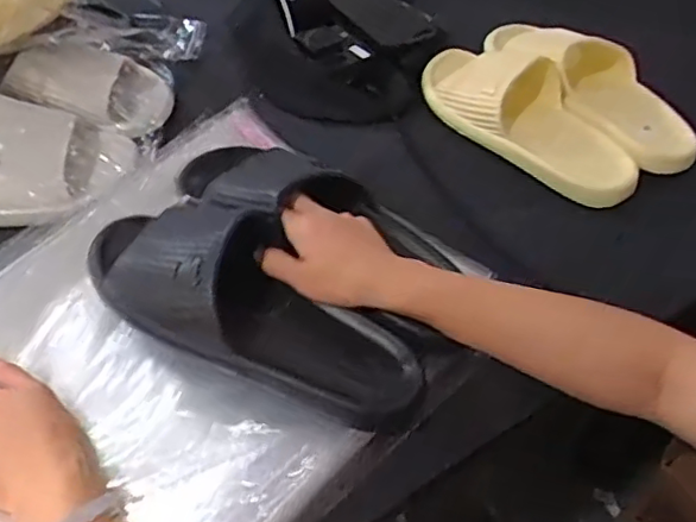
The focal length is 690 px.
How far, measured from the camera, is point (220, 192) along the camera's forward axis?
569mm

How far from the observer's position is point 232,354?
48.0cm

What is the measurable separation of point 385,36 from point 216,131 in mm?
309

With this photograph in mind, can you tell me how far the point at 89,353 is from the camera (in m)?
0.524

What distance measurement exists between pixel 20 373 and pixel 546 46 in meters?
0.663

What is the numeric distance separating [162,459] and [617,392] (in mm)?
320

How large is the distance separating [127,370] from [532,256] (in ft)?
1.298

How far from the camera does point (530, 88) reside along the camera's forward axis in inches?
27.80

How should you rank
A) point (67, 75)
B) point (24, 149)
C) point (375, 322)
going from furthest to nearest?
point (67, 75)
point (24, 149)
point (375, 322)

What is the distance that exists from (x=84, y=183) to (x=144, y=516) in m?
0.308

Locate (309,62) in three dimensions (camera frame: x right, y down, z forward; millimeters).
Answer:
(-42, -217, 758)

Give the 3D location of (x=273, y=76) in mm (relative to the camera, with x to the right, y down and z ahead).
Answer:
(-81, -201, 756)

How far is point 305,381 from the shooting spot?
1.567ft

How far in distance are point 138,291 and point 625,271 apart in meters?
0.469

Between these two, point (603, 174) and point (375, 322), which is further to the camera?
point (603, 174)

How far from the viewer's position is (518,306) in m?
0.509

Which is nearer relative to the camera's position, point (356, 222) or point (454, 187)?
point (356, 222)

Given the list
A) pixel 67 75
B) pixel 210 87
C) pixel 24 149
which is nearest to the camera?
pixel 24 149

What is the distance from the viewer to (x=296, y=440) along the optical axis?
465mm

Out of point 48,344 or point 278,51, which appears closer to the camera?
point 48,344

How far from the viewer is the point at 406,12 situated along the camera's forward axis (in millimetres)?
870

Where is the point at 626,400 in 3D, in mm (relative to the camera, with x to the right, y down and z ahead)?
(198, 99, 490)

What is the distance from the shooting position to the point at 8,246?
55.7 cm
